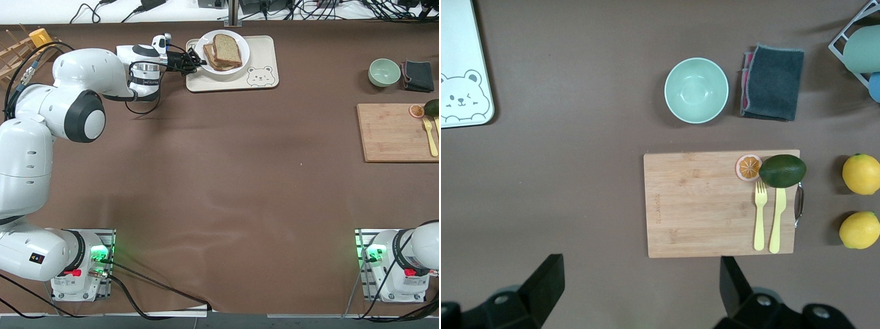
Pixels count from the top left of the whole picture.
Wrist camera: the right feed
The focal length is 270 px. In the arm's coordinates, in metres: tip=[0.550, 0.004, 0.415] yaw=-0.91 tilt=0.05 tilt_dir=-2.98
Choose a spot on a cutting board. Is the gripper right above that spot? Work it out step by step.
Cutting board: at (702, 206)
Going straight down, the gripper lands at: (659, 163)
Gap right in the picture ≈ 0.093 m
Gap up in the picture ≈ -0.095 m
Picture right, in the arm's axes = (cos(yaw), sin(yaw)) = (cos(-0.91), sin(-0.91)) = (0.614, -0.790)
Picture up, in the arm's axes = (-sin(yaw), cos(yaw)) = (0.790, 0.614)
Move = gap right × picture right + gap up × picture up = 0.093 × (0.614, -0.790) + (-0.095) × (0.790, 0.614) = (-0.018, -0.132) m
Goal = tip + move = (0.550, 0.004) + (-0.018, -0.132) = (0.532, -0.128) m
Distance to move = √((-0.018)² + (-0.132)²) = 0.133 m
Lined up (within 0.02 m)? 0.133 ≥ 0.02, so no
